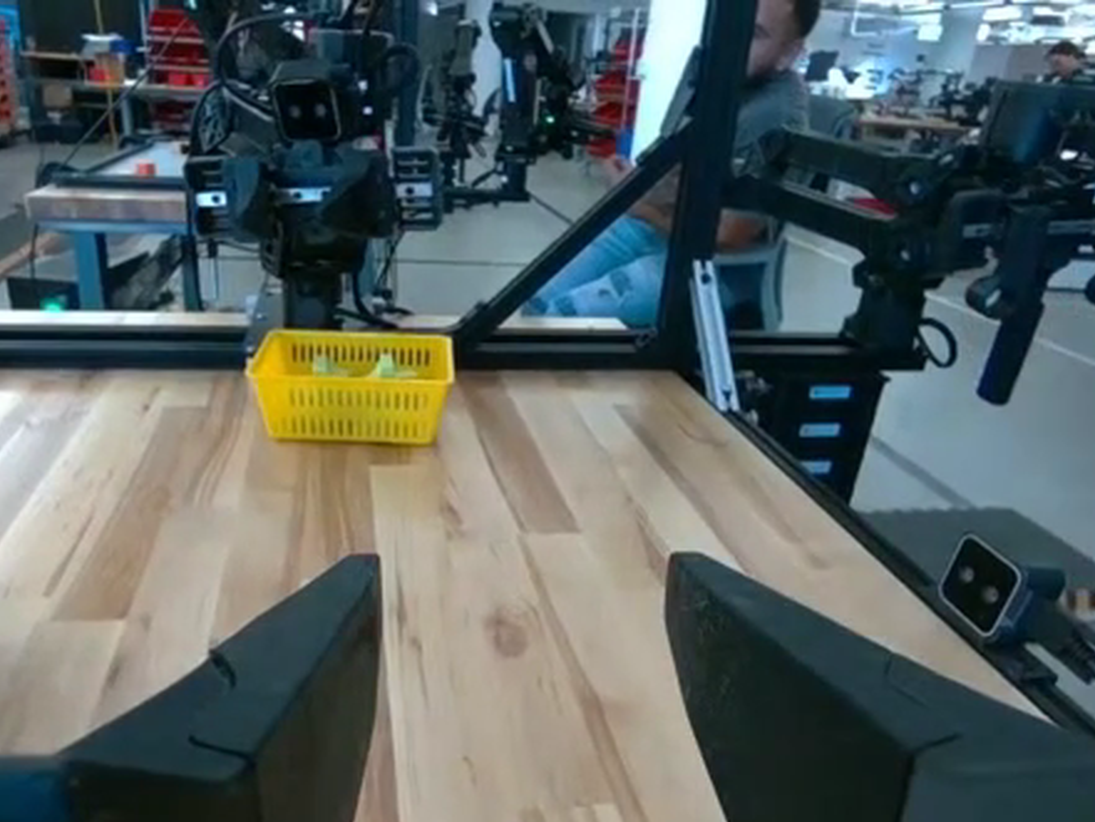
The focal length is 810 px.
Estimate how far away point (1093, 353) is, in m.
3.868
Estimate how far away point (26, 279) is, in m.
2.484
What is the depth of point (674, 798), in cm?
33.4
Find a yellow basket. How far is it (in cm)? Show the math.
Location: (321, 408)
Endpoints: (253, 384), (447, 390)
Span in the image = √((447 - 253)² + (390 - 384)²) = 194 px
True span ≈ 14.3 cm
Distance from the camera = focal length × true span / span in the image = 810 × 14.3 / 194 = 59.7 cm
